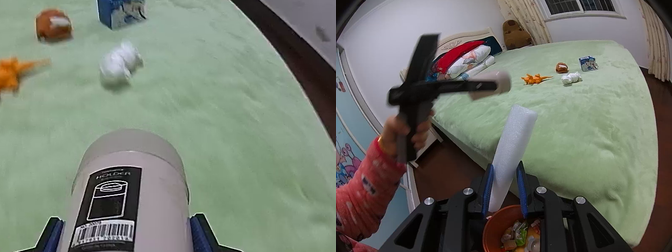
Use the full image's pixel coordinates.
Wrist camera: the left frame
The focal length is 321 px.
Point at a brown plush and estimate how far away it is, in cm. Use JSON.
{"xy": [53, 25], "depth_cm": 44.7}
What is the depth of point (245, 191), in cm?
28.8
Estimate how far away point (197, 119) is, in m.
0.35
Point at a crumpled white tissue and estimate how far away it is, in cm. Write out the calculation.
Location: (120, 63)
Endpoints: (106, 53), (131, 78)
Size in the image = √((131 - 106)² + (78 - 53)²) = 35 px
Physical size ≈ 4.3 cm
Distance from the camera = focal length × physical size / size in the image = 321 × 4.3 / 35 = 39.4 cm
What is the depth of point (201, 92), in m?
0.39
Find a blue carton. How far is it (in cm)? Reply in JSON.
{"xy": [122, 7], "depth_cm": 49.3}
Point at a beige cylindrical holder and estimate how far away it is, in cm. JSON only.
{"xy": [126, 241], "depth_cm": 8.3}
